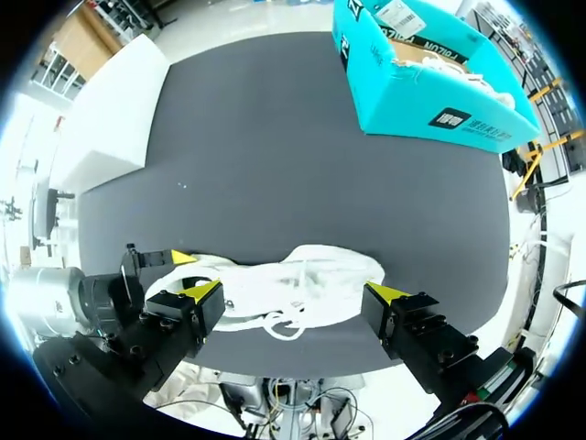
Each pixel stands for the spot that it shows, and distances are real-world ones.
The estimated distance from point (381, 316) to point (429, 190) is 0.262 m.
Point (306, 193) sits 0.268 m from the camera.
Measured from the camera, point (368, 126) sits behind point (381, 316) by 0.165 m.
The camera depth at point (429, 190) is 0.254 m.
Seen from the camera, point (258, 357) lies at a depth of 0.259 m.
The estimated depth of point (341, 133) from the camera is 0.270 m.
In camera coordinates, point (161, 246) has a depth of 0.281 m.
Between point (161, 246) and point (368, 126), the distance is 0.388 m.
